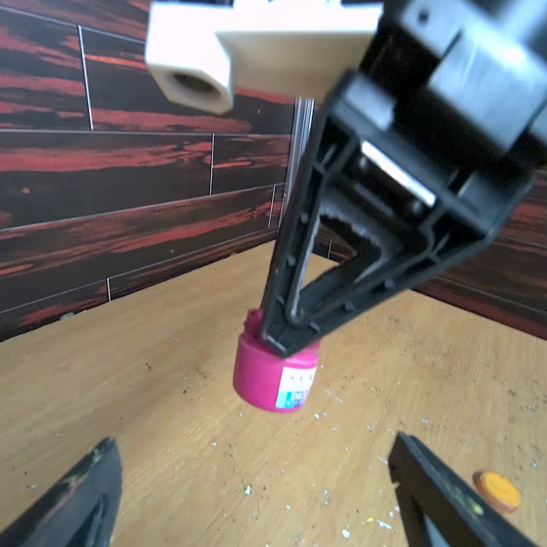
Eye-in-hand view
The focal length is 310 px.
range to the magenta plastic paint jar at pixel [274, 380] (m) = 0.122
lateral gap to the magenta plastic paint jar at pixel [274, 380] (m; use signs: + is right) = +0.008
